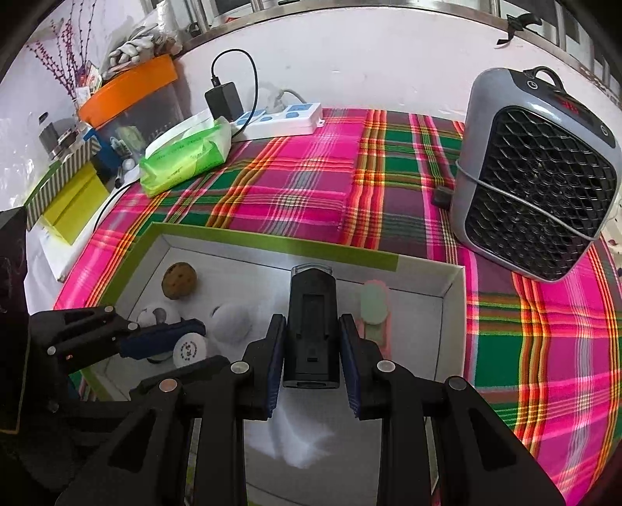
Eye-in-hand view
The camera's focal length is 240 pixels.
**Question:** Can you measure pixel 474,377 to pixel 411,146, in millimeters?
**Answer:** Looks like 256 mm.

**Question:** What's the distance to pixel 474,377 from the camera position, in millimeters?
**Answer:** Depth: 103 mm.

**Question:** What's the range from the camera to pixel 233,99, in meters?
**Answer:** 0.309 m from the camera.

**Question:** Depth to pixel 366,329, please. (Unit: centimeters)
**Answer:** 11.4 cm, roughly.

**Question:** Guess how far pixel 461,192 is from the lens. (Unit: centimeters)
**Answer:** Looks like 12.5 cm.

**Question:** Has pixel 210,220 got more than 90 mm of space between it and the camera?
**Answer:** Yes

